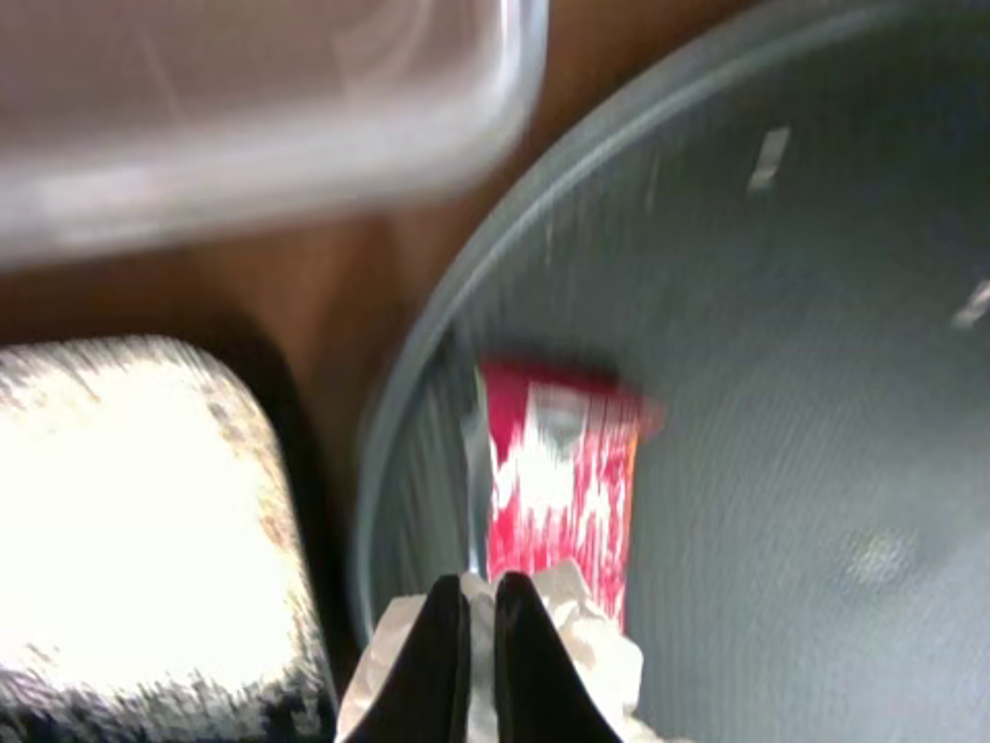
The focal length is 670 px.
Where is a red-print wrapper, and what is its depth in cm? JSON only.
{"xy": [564, 415], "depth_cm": 20.6}
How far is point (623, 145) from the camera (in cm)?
18.0
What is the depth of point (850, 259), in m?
0.193
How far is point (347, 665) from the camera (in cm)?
25.6
